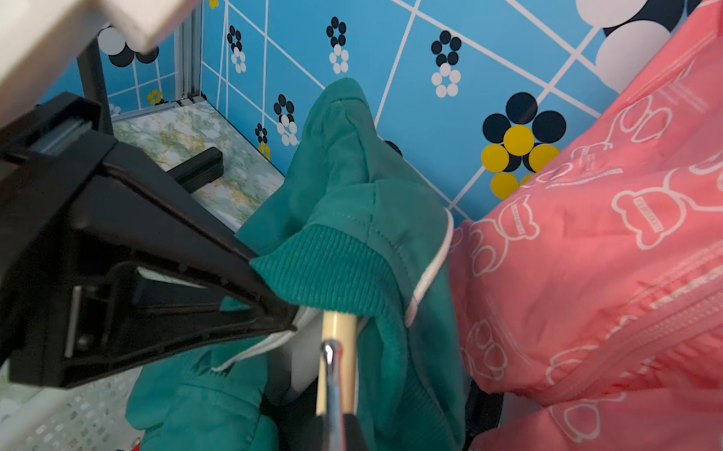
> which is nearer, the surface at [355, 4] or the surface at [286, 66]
The surface at [355, 4].
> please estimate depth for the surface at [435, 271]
15.7cm.
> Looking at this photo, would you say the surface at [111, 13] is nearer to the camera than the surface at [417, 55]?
Yes.
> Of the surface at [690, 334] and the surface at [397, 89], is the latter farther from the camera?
Yes.
